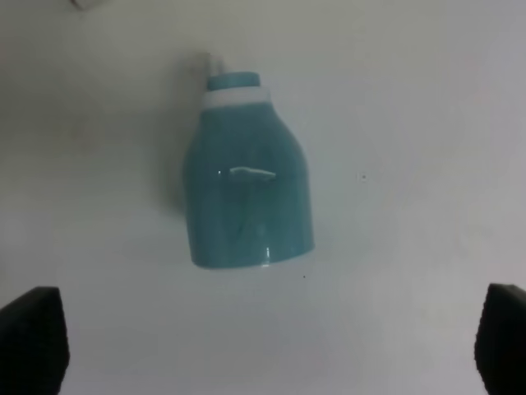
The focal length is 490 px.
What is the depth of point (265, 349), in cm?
30.5
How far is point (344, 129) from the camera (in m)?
0.293
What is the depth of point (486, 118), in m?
0.292
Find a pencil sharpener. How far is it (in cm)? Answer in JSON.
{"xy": [247, 198], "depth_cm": 21.3}
